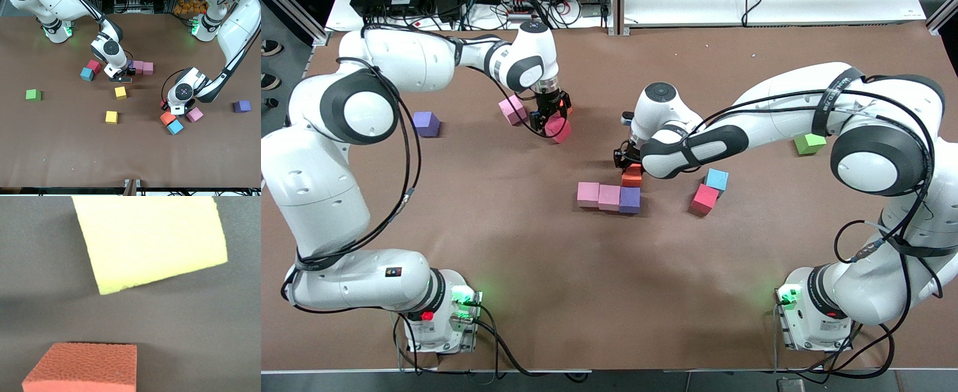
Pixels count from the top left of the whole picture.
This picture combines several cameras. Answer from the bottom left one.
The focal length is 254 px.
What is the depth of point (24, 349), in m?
0.203
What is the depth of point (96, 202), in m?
0.110
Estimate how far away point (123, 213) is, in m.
0.110
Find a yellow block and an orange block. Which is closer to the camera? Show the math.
Yellow block: at (148, 219), depth ≈ 10.9 cm
Orange block: at (82, 372), depth ≈ 13.4 cm
Comparison: 10.9 < 13.4
Closer to the camera: yellow block
